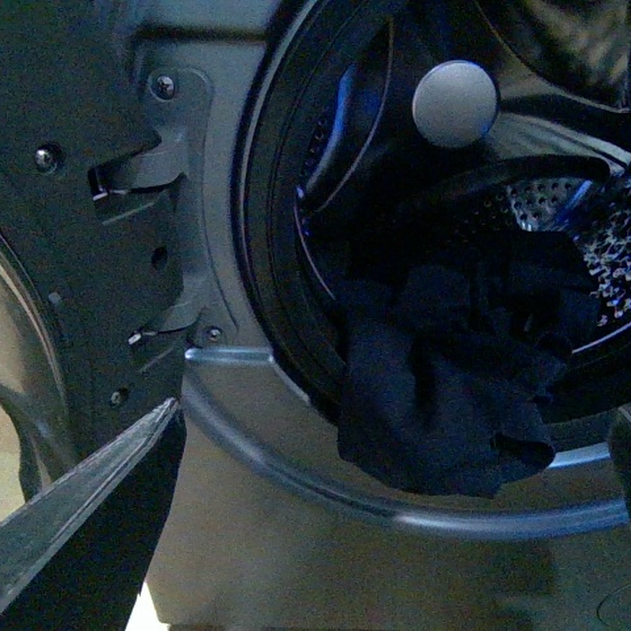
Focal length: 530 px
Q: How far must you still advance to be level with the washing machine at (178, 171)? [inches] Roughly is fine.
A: Approximately 7 inches
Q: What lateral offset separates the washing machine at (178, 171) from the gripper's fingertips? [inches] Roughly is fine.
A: Left by 4 inches
